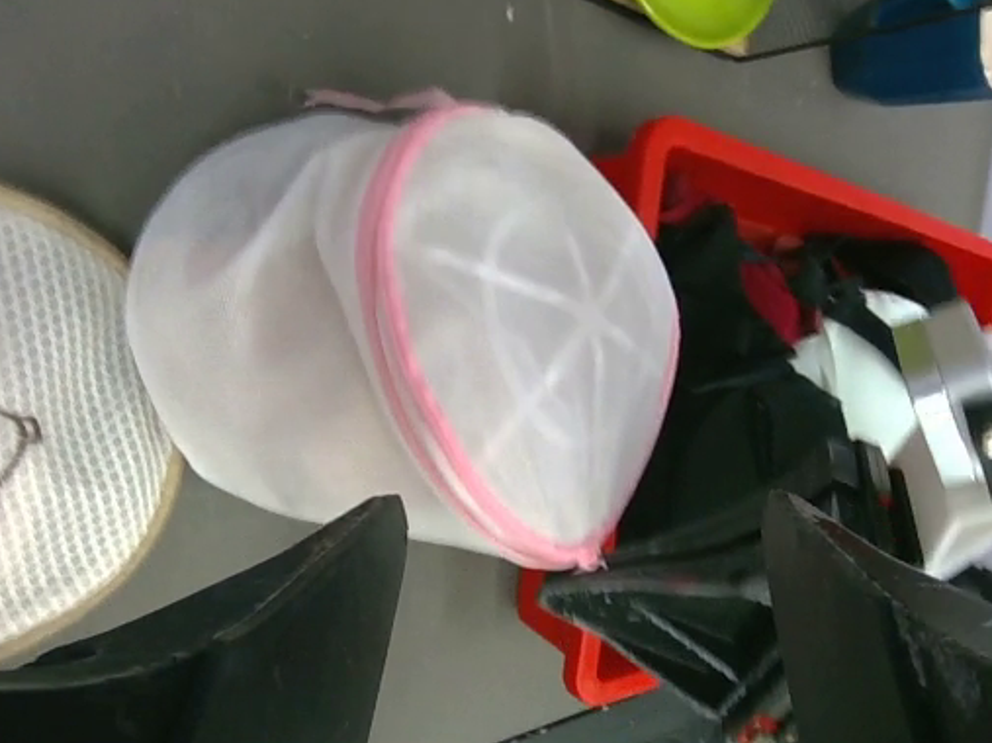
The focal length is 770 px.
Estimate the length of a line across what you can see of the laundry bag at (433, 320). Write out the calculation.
Physical size ≈ 19.3 cm
Edges: (133, 260), (672, 369)
Size in the image = √((672 - 133)² + (369 - 260)²) = 550 px
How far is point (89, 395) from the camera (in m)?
0.27
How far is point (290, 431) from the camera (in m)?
0.25
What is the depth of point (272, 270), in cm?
23.0
